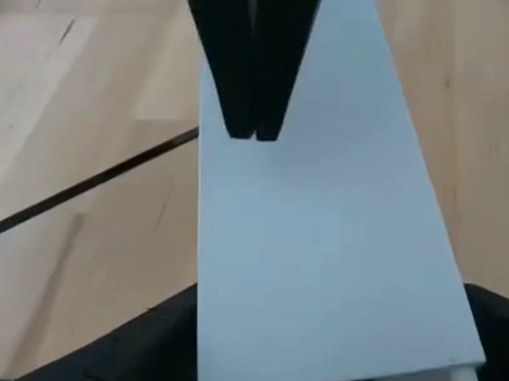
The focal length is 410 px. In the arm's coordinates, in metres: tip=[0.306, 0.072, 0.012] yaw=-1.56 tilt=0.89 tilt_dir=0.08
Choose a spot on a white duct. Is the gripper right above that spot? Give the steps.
White duct: pixel (327, 241)
Where the gripper would land: (341, 305)
Gap right in the image ≈ -0.003 m
Gap up in the image ≈ 0.007 m
Image right, in the arm's axes = (cos(yaw), sin(yaw)) = (cos(-1.56), sin(-1.56)) = (0.011, -1.000)
Image up, in the arm's axes = (-sin(yaw), cos(yaw)) = (1.000, 0.011)
Move = gap right * image right + gap up * image up = -0.003 * (0.011, -1.000) + 0.007 * (1.000, 0.011) = (0.007, 0.003) m
New position = tip + move = (0.306, 0.072) + (0.007, 0.003) = (0.313, 0.075) m
Distance to move = sqrt(0.007^2 + 0.003^2) = 0.008 m
Lined up (within 0.02 m)? 0.008 < 0.02, so yes
